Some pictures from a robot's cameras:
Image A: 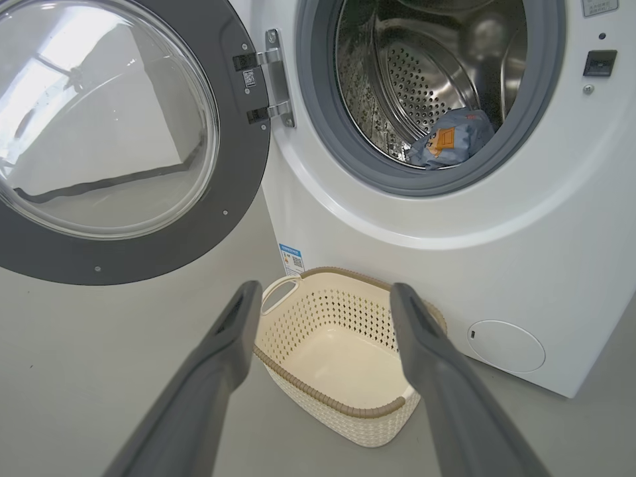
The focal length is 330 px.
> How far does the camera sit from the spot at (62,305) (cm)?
84.6 cm
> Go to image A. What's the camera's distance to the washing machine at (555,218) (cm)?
33.6 cm
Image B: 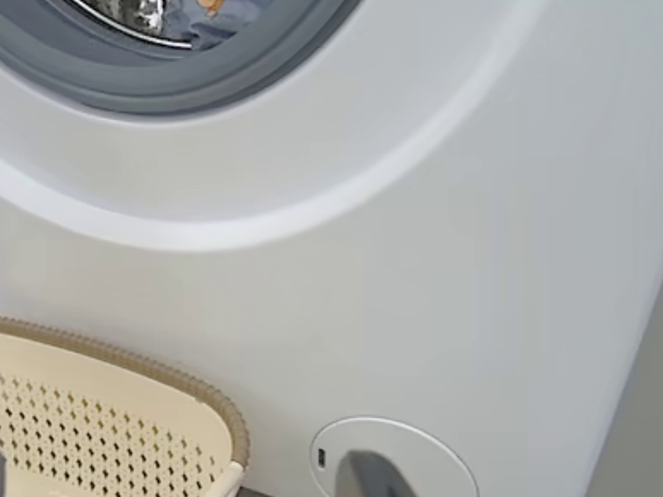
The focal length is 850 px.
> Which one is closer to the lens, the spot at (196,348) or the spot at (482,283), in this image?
the spot at (482,283)
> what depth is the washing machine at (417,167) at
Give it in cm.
40.2 cm
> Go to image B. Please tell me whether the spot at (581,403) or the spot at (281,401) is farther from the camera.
the spot at (281,401)
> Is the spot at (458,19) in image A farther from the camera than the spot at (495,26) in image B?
yes
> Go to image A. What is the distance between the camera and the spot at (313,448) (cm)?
45.6 cm
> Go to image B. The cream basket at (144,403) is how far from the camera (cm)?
52.3 cm
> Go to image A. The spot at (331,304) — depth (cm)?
61.3 cm
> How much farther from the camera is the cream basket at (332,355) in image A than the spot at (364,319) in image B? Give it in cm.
13.6 cm
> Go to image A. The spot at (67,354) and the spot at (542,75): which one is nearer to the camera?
the spot at (542,75)
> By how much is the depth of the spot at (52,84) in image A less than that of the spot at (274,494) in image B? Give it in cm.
22.3 cm
